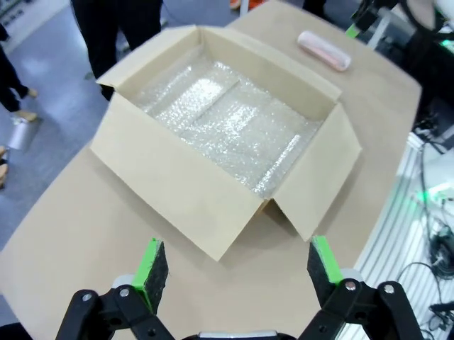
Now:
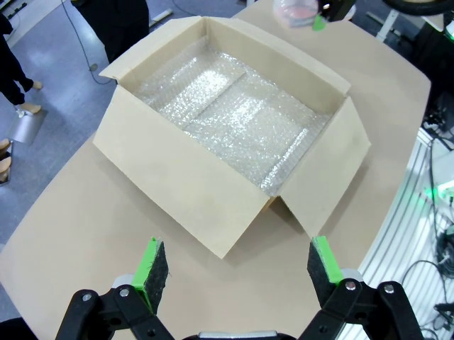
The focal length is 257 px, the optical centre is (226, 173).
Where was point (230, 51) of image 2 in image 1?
[224, 60]
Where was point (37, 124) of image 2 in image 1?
[33, 131]
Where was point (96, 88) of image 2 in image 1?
[91, 96]
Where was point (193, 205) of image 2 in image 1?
[189, 208]
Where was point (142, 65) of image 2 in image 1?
[138, 73]
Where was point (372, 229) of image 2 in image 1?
[364, 231]
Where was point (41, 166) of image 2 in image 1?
[36, 173]
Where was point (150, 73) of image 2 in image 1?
[146, 81]
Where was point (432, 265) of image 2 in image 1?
[426, 267]
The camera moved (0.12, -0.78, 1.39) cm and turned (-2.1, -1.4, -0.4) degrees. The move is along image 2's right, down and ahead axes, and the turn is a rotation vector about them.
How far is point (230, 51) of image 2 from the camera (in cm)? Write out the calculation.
Same point in image 1: (224, 60)
Lens distortion: too large to triangulate
Depth ≈ 55.2 cm
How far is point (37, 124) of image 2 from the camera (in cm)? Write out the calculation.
Same point in image 1: (33, 131)
Lens distortion: too large to triangulate
Depth ≈ 149.0 cm
